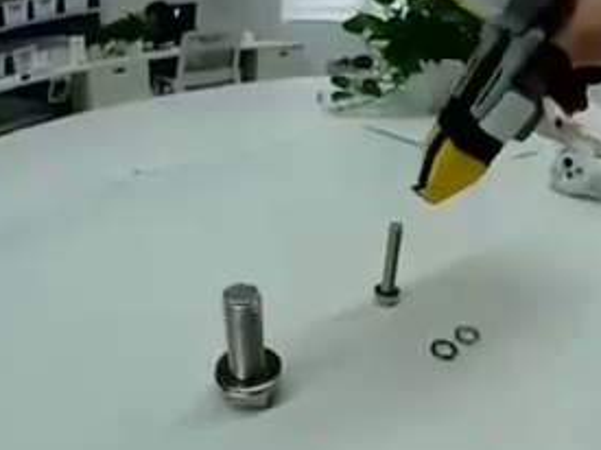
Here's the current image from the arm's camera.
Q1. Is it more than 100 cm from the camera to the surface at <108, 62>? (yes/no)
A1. yes

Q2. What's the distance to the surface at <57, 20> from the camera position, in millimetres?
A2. 4345 mm from the camera.

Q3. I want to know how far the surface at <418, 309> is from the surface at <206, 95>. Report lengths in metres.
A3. 0.951 m or so.

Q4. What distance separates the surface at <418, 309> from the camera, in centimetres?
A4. It's about 32.3 cm away.

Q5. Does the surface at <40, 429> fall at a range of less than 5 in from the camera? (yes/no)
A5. no

